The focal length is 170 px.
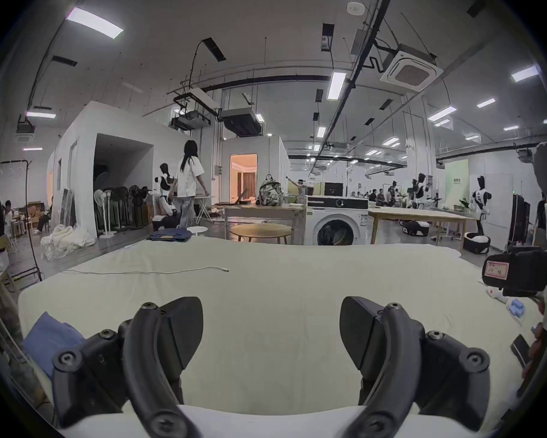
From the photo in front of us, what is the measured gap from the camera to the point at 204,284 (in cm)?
51.9

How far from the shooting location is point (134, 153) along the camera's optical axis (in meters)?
4.00

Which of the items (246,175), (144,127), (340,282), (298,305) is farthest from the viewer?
(246,175)

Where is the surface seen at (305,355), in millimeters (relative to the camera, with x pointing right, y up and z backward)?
(68, -279, -273)

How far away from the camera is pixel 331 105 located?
6540mm

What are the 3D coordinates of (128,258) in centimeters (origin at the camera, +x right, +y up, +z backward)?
(-67.8, -18.5, -59.8)

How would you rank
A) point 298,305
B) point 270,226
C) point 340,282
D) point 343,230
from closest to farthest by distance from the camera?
point 298,305
point 340,282
point 343,230
point 270,226

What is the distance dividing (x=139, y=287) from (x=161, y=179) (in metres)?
3.58

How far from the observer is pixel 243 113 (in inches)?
184.89

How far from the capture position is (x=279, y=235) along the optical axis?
1.77 meters

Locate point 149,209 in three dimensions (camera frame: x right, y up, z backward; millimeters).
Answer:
(-3548, 278, -4052)

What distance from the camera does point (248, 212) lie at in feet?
5.62

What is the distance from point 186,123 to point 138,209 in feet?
11.22

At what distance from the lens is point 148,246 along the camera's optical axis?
0.78 m

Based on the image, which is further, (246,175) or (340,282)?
(246,175)

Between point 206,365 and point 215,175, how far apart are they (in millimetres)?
6621

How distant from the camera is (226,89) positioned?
524.0cm

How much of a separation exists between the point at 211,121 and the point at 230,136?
1135 millimetres

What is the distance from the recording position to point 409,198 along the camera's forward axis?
14.044 ft

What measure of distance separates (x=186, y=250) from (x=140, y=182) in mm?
5042

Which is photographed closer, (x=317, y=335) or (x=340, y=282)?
(x=317, y=335)

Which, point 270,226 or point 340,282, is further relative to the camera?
point 270,226

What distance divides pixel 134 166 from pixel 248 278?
586.8 cm
